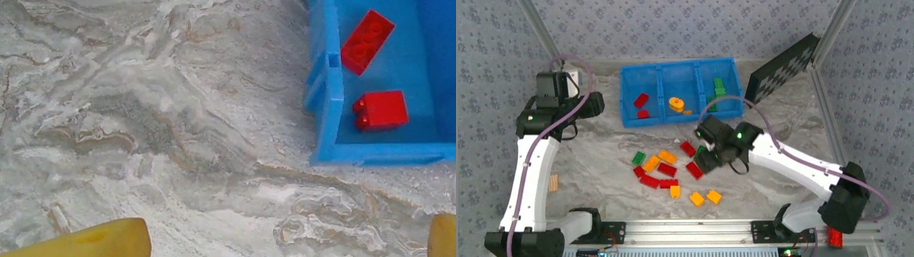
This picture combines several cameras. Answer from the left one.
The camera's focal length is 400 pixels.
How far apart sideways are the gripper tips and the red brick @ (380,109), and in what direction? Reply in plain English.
It comes to 88mm to the right.
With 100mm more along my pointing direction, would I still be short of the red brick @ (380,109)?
yes
